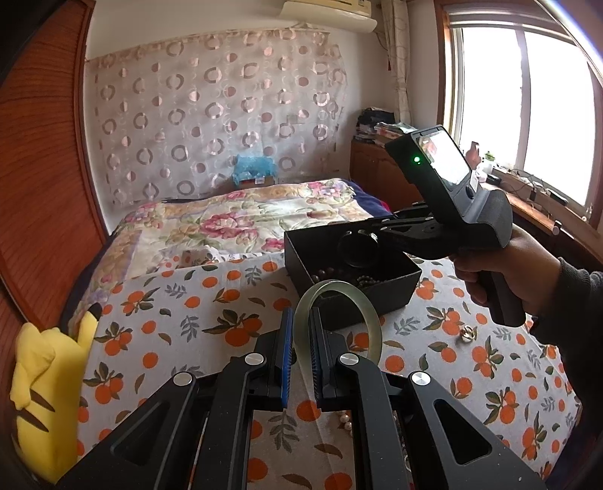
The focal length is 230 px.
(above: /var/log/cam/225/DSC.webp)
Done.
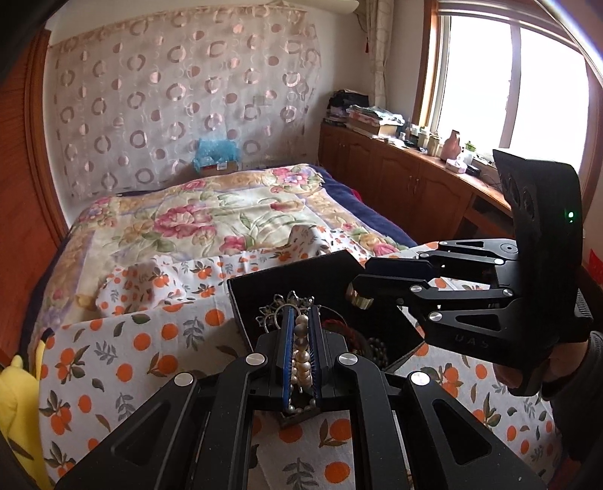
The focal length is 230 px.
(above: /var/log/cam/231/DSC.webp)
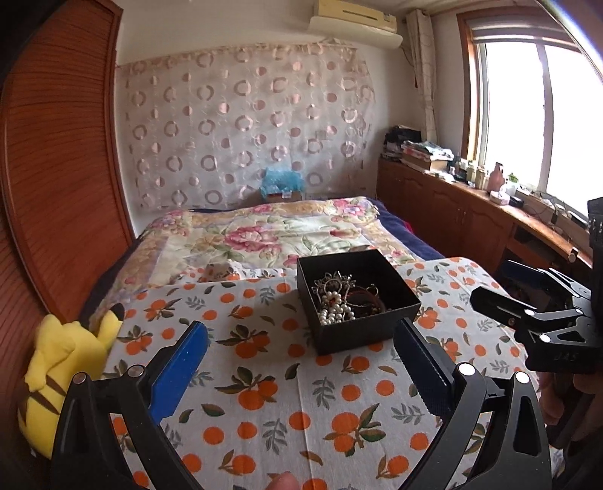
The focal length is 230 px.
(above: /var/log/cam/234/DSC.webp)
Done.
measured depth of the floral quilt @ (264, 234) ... 1144 millimeters
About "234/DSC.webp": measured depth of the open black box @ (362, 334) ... 246 millimeters
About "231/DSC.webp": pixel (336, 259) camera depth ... 237 millimeters
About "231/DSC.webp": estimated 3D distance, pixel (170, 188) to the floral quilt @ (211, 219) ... 449 millimeters
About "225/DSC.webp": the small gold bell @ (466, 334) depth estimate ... 220 millimeters
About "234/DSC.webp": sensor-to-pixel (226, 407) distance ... 193 millimeters
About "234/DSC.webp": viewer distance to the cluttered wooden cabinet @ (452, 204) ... 1316 millimeters
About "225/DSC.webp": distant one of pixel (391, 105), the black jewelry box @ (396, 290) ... Pixel (391, 105)
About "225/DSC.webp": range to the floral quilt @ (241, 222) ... 1067 millimeters
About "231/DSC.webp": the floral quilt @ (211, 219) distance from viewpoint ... 899 millimeters
